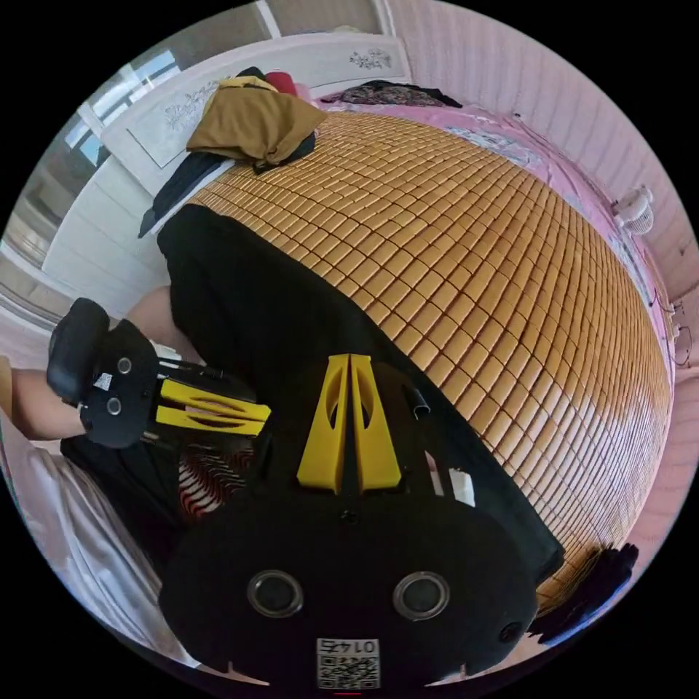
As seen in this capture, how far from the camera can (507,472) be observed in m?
0.184

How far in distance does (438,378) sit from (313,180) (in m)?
0.434

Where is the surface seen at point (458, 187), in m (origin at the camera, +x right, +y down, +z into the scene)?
(0.220, -0.333, 0.288)

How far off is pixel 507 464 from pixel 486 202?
44.4 cm

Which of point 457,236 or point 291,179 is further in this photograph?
point 291,179

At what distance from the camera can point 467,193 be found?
0.285m

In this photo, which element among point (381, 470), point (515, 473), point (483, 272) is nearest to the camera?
point (381, 470)

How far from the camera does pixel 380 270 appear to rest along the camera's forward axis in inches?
10.30

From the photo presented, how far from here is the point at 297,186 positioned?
32.6cm

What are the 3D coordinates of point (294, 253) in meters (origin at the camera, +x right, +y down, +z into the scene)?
(-0.080, -0.158, 0.285)

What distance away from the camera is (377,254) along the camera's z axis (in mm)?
266

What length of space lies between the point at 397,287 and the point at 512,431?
23.4cm

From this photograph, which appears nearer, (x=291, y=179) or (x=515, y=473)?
(x=515, y=473)

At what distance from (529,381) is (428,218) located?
0.284m

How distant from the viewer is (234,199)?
1.156 feet

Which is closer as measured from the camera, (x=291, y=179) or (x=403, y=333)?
(x=403, y=333)

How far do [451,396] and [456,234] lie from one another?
0.248 metres

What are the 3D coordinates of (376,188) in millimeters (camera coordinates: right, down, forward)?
(55, -310, 303)

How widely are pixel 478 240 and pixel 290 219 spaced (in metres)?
0.318

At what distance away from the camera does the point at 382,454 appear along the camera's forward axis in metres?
0.066

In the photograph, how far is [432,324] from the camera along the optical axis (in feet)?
0.778

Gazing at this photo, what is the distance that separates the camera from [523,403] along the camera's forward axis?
0.649 feet

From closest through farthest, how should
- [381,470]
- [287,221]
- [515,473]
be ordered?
1. [381,470]
2. [515,473]
3. [287,221]
